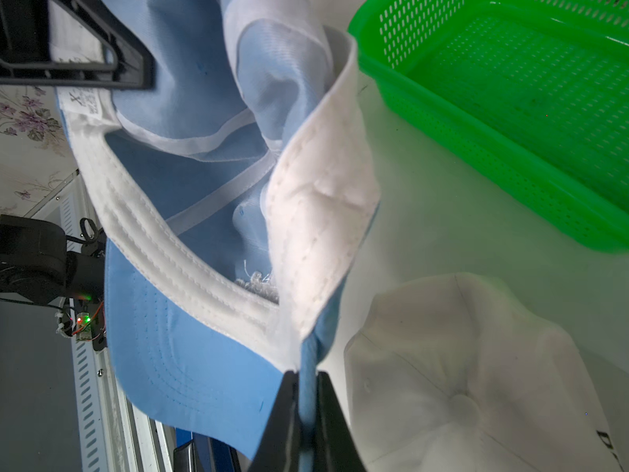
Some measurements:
Q: How far is point (144,343) from where the picture was taken?
(a) 36.1 cm
(b) 24.6 cm
(c) 16.8 cm
A: c
Q: What distance separates point (156,320) from the camera?
(a) 10.3 cm
(b) 16.7 cm
A: b
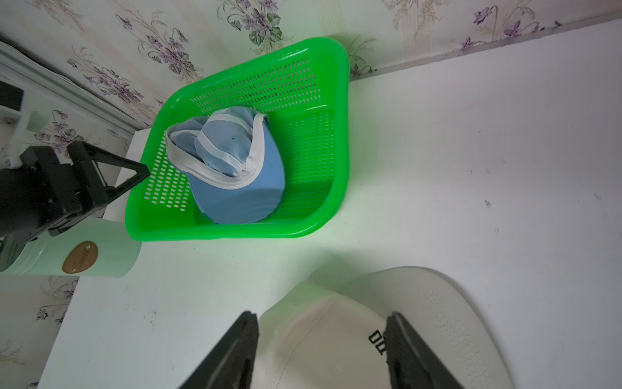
Q: How far is point (192,236) from where the picture was taken?
(a) 18.1 cm
(b) 30.3 cm
A: b
Q: What distance separates point (185,32) from the camera?
(a) 193.8 cm
(b) 115.4 cm
(c) 68.8 cm
(d) 41.0 cm
A: d
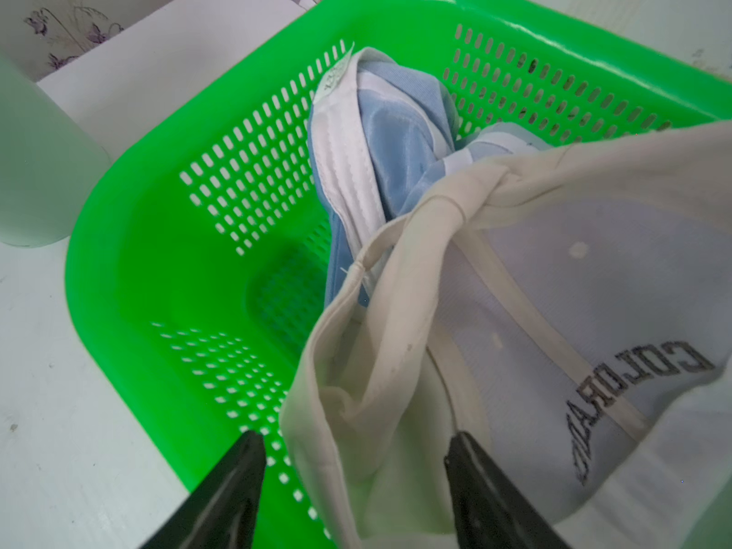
Q: How far is point (338,79) from where the picture was taken?
(a) 36.8 cm
(b) 16.7 cm
A: b
Q: What distance separates point (471,493) from the camera?
(a) 5.6 cm
(b) 8.2 cm
(c) 12.0 cm
(d) 17.6 cm
A: b
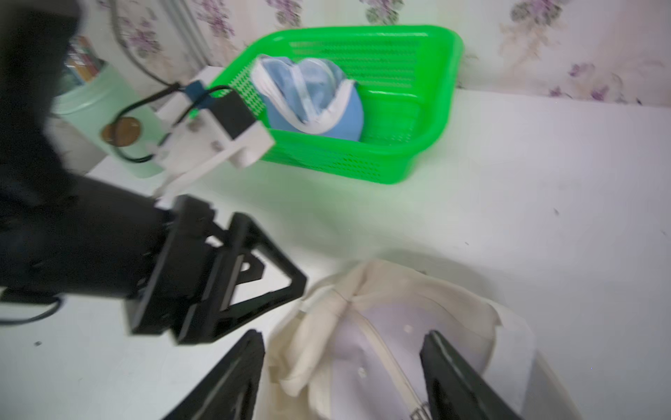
Q: How far is point (522,167) from where the picture was taken?
(a) 31.8 cm
(b) 15.7 cm
(c) 22.3 cm
(d) 45.3 cm
A: a
Q: What distance separates point (101,243) from the camera?
(a) 20.0 cm
(b) 11.2 cm
(c) 6.3 cm
A: b
